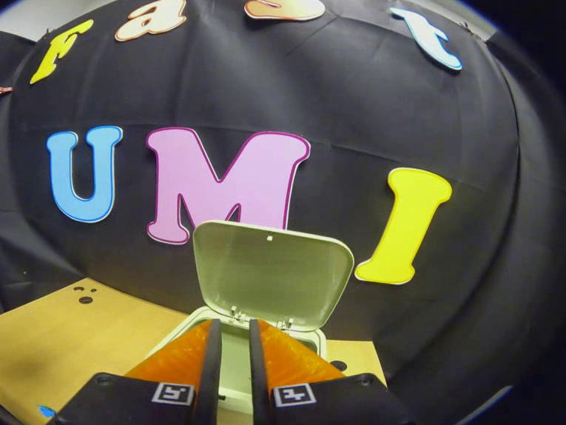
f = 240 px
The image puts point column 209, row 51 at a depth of 39.9 cm.
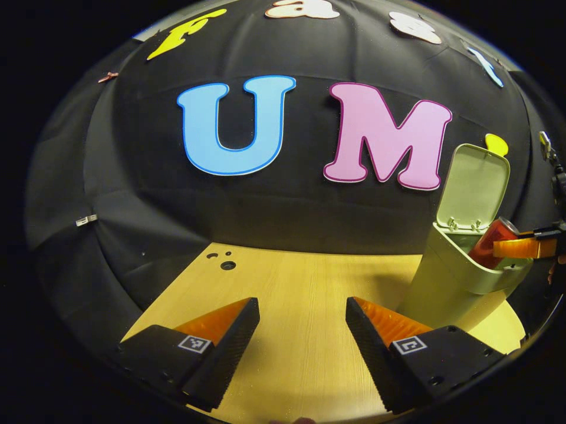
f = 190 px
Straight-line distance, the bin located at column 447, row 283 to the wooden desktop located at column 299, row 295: 36.6 cm.
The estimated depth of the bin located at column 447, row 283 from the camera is 19.3 cm.
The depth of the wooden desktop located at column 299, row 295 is 46.1 cm.
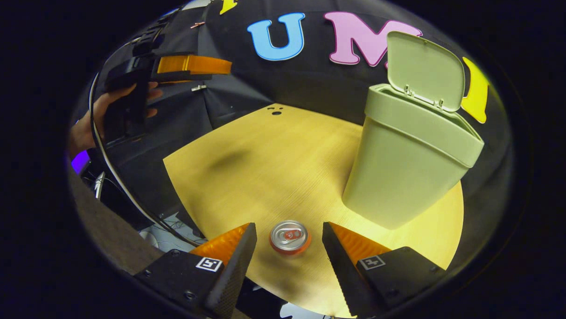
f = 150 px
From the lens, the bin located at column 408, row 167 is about 15.8 cm away.
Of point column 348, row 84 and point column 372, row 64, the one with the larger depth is point column 348, row 84.
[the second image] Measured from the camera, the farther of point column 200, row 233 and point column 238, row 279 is point column 200, row 233.
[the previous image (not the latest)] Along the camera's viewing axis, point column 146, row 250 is 60.6 cm out.
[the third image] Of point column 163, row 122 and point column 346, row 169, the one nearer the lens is point column 346, row 169.
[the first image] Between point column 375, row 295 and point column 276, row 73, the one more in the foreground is point column 276, row 73.
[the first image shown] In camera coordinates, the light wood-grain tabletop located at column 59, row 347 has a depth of 29.4 cm.
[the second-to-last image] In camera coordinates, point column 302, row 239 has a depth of 58.4 cm.
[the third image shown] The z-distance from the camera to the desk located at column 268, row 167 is 43.6 cm.
